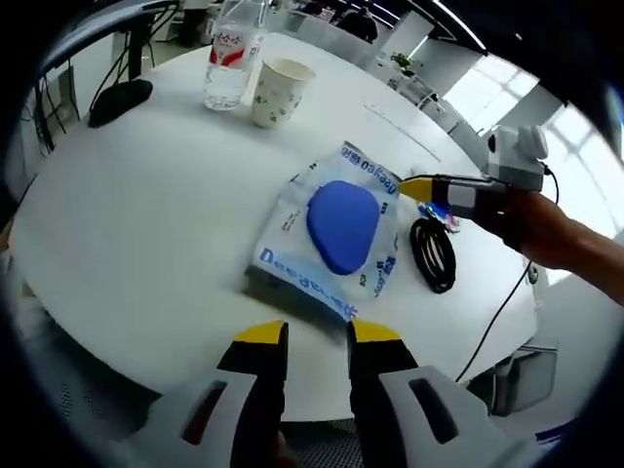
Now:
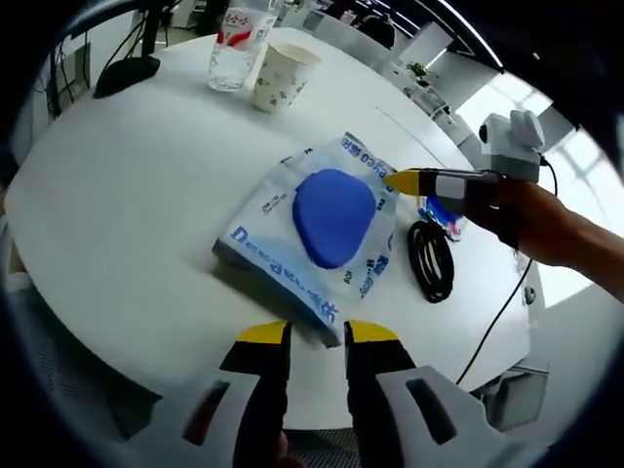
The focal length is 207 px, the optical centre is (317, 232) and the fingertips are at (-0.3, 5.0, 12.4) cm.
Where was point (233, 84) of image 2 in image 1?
[229, 102]
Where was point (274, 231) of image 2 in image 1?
[295, 247]
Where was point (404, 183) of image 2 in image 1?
[415, 192]
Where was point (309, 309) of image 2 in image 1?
[335, 313]
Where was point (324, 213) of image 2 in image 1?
[335, 223]
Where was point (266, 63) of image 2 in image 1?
[263, 82]
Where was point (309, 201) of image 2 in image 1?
[321, 214]
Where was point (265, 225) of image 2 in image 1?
[286, 243]
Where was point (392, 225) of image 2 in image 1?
[396, 226]
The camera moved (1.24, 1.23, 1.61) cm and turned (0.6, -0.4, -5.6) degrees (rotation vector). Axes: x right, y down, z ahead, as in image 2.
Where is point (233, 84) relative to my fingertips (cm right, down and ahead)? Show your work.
In image 1: (229, 102)
Lens distortion: too large to triangulate
Estimated depth ≈ 18.8 cm
Right of the camera ≈ -10.3 cm
Down from the camera ≈ -18.0 cm
From the fingertips = (right, down, depth) - fingertips = (-10.3, -18.0, 18.8) - (-0.3, 5.0, 12.4) = (-10.0, -23.0, 6.4) cm
Would closing now pinch that exact spot? no
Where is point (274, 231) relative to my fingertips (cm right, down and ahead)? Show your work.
In image 1: (295, 247)
Lens distortion: small
Without the rotation = (295, 247) rotated by (-0.6, 0.4, 5.6) degrees = (295, 247)
Parallax in x = 295 - 274 = 21 px
Pixels from centre = 295 - 317 = -22 px
Depth = (focal length · move right - pixels from centre · move ahead) / parallax = (207 · 1.24 - (-22) · 1.61) / 21 = (256.68 - (-35.42)) / 21 = 292.1 / 21 = 13.9 cm
Right of the camera = (x - centre x) · depth / focal length = (274 - 317) · 13.9 / 207 = -2.9 cm
Down from the camera = (y - centre y) · depth / focal length = (231 - 232) · 13.9 / 207 = -0.1 cm
From the fingertips = (right, down, depth) - fingertips = (-2.9, -0.1, 13.9) - (-0.3, 5.0, 12.4) = (-2.6, -5.1, 1.5) cm
Would closing now pinch that exact spot? no
